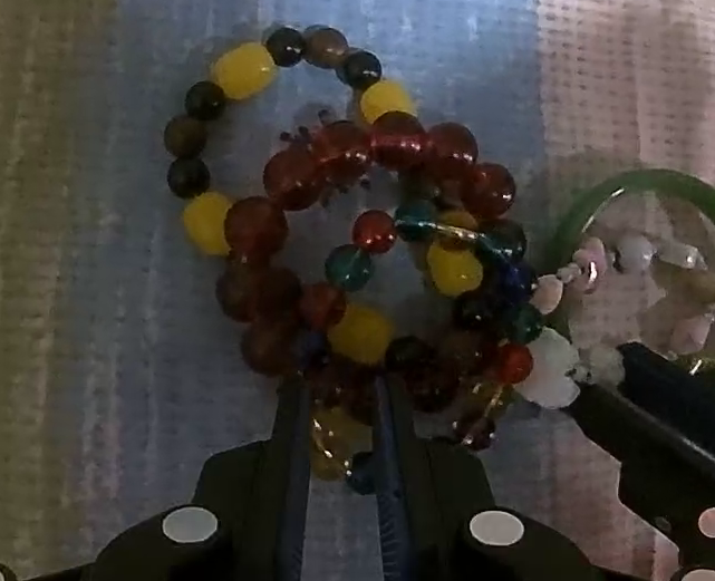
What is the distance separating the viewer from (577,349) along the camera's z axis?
157 mm

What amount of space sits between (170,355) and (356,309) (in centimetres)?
4.1

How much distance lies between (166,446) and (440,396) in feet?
0.196

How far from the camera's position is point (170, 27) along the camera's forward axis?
0.490 feet

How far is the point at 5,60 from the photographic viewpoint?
139mm

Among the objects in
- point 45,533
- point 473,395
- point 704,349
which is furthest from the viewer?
point 704,349

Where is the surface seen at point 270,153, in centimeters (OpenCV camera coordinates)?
(-2.0, -3.1, 15.3)

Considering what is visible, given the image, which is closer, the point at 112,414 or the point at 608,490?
the point at 112,414

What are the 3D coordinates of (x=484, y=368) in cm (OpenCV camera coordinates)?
(2.8, 1.8, 15.1)

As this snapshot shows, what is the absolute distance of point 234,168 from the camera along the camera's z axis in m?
0.151

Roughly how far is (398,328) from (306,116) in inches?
2.10

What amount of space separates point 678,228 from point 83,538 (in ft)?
0.553

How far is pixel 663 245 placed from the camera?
0.174 m

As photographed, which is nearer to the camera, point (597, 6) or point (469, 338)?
point (469, 338)

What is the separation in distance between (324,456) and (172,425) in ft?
0.109

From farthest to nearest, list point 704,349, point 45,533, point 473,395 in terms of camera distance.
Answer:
point 704,349 > point 473,395 > point 45,533

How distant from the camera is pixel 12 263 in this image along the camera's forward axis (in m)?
0.135

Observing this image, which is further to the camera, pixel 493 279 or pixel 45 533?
pixel 493 279

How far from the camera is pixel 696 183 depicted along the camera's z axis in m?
0.176

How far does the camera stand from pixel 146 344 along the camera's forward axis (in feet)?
0.464

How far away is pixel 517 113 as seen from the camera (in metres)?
0.169

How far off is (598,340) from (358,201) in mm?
70

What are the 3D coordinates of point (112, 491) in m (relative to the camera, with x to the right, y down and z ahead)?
(-0.052, 0.043, 0.135)
